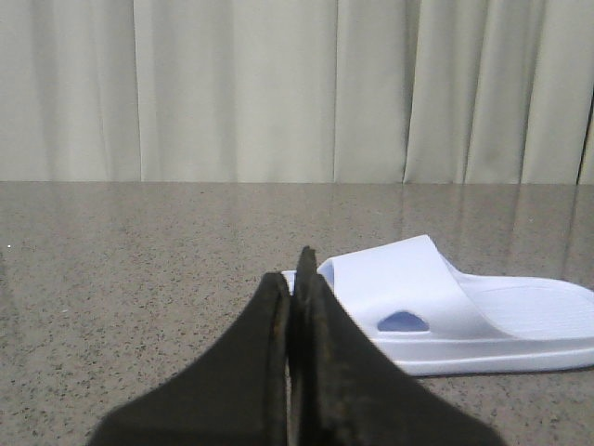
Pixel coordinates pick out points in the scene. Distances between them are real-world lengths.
[INFO] the spot at x=302, y=271 / the spot at x=56, y=111 distance: 717 millimeters.
[INFO] camera depth of the spot at x=531, y=263: 448 millimeters.
[INFO] Euclidean distance the spot at x=488, y=31 to the spot at x=531, y=263: 393 millimeters.
